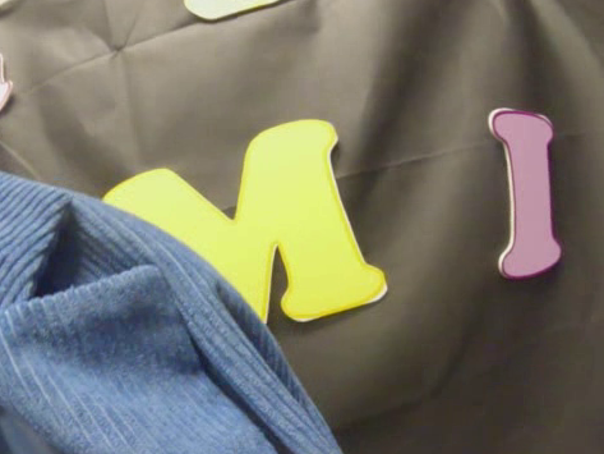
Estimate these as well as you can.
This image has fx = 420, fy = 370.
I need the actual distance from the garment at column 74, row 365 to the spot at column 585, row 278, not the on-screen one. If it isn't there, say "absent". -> 71 cm
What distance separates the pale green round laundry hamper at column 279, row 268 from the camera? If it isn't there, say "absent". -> absent
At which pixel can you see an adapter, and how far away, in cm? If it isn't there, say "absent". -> absent
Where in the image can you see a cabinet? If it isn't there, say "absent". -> absent
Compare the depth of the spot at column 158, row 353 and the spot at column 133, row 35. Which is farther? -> The spot at column 133, row 35
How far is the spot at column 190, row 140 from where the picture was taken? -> 55 cm
